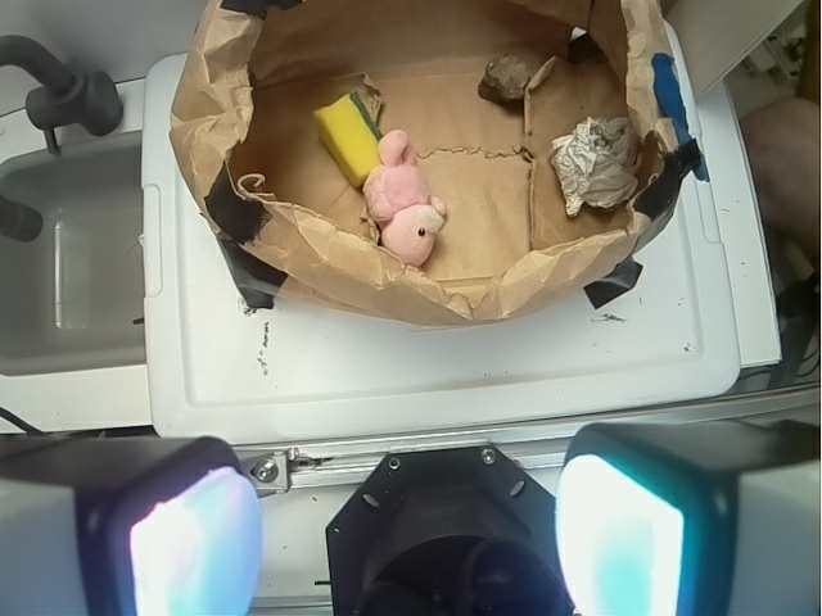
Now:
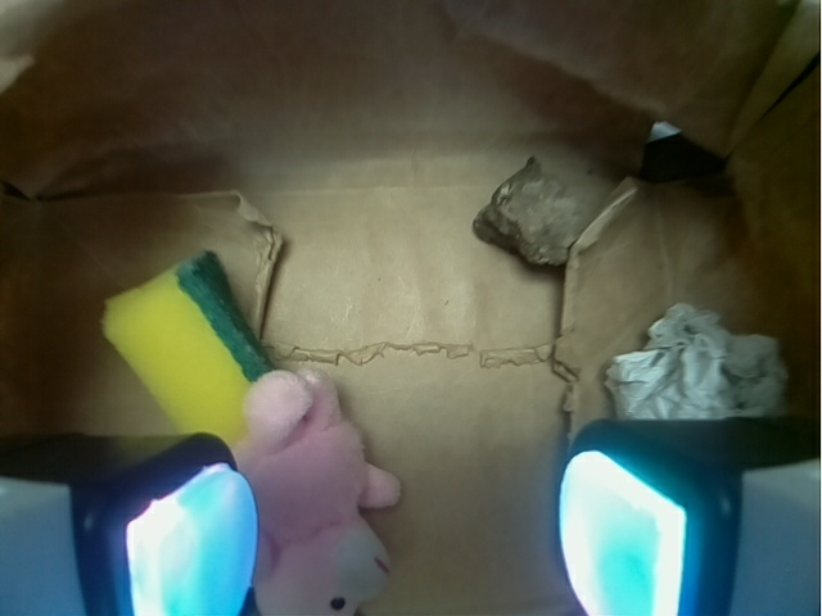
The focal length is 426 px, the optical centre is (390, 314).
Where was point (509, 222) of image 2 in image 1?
[493, 78]
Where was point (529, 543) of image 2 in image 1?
[516, 243]
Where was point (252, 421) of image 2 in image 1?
[382, 152]
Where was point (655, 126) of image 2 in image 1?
[573, 32]
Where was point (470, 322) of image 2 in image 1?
[479, 137]
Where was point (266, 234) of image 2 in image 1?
[374, 96]
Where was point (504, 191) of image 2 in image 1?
[490, 65]
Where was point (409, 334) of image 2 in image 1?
[447, 143]
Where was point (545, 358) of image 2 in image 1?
[518, 151]
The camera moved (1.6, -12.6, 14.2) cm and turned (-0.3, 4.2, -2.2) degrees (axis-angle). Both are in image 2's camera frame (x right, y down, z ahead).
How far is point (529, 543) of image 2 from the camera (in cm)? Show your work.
Match in image 1: (516, 243)
Lens distortion: small
Corrected for the turn = (516, 243) rotated by (0.3, -4.2, 2.2) degrees = (485, 246)
Disparity in y = 246 − 543 = -297 px
Pixels from centre = 246 − 314 = -68 px
Depth = (focal length × move down − pixels from centre × move ahead) ÷ disparity = (426 × (-12.6) − (-68) × 14.2) ÷ (-297) = (-5367.6 − (-965.6)) ÷ (-297) = -4402 ÷ (-297) = 14.8 cm
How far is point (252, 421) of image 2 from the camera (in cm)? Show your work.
Match in image 1: (382, 152)
Lens distortion: small
Corrected for the turn = (382, 152) rotated by (0.3, -4.2, 2.2) degrees = (357, 148)
Disparity in y = 148 − 421 = -273 px
Pixels from centre = 148 − 314 = -166 px
Depth = (focal length × move down − pixels from centre × move ahead) ÷ disparity = (426 × (-12.6) − (-166) × 14.2) ÷ (-273) = (-5367.6 − (-2357.2)) ÷ (-273) = -3010.4 ÷ (-273) = 11.0 cm
